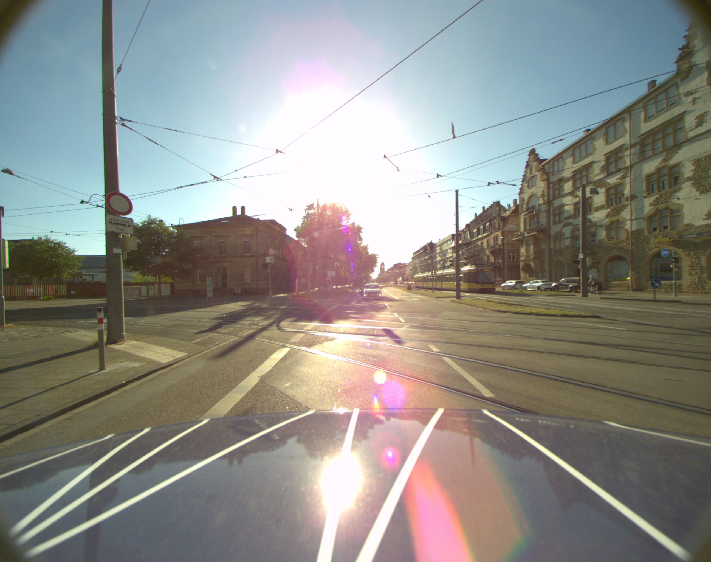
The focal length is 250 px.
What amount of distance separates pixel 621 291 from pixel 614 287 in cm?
474

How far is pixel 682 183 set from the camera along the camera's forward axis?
68.1 feet

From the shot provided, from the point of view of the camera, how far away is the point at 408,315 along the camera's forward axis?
11068mm

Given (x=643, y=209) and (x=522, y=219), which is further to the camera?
(x=522, y=219)

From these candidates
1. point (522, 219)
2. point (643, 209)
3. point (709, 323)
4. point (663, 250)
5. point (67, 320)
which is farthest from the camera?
point (522, 219)

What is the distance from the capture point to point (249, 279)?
115 ft

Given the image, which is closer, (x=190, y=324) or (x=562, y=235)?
(x=190, y=324)

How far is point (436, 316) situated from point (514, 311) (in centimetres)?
355

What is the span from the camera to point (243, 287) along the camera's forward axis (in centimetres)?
3473

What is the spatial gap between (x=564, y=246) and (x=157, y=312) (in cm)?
4461

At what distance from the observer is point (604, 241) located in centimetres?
2780

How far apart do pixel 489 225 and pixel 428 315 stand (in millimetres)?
52241

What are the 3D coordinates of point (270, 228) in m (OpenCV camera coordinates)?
(-12.35, -7.93, 35.71)

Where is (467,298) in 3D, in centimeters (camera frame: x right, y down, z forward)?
(855, 115, 1932)

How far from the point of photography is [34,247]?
27077 millimetres

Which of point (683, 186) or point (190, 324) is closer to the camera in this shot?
point (190, 324)

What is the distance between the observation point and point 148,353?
235 inches

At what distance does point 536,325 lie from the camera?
8.37 m

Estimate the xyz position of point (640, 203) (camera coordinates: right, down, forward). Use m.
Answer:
(27.30, -7.74, 24.01)

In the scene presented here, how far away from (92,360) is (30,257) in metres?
35.9

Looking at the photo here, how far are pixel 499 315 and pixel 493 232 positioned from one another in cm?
4842

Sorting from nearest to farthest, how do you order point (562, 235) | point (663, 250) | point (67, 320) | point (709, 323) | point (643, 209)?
point (709, 323) < point (67, 320) < point (663, 250) < point (643, 209) < point (562, 235)

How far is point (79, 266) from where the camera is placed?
94.9 ft
